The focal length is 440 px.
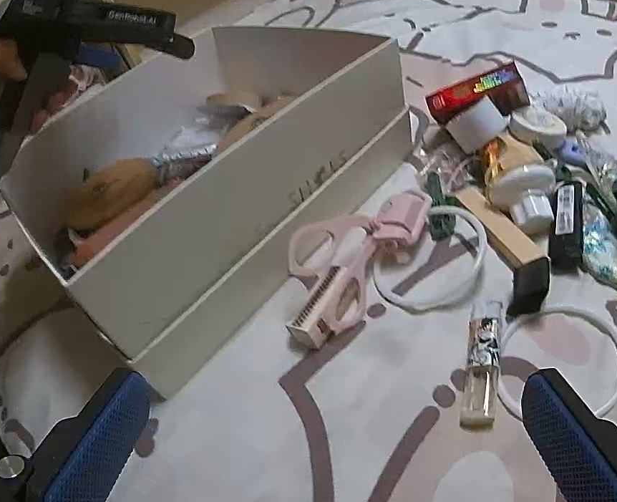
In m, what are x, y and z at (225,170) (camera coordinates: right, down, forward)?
(-0.048, -0.046, 0.250)

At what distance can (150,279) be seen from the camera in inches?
9.34

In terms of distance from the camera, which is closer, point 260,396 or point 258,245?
point 260,396

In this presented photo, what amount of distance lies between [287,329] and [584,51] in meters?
0.491

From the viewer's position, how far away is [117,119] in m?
0.432

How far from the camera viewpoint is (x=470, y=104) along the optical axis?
13.49 inches

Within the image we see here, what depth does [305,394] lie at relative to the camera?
0.253m

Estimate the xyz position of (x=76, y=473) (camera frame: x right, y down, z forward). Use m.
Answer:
(-0.047, 0.044, 0.071)

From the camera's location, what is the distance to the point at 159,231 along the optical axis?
0.757ft

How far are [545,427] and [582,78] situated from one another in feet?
1.510

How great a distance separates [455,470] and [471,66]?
1.512ft

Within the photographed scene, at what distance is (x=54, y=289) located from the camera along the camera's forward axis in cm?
38.2

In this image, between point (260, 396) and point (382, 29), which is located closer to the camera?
point (260, 396)

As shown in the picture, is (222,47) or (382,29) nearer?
(222,47)

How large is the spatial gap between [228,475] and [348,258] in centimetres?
16.5

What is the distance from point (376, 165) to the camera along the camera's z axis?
0.359m

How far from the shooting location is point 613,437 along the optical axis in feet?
0.227
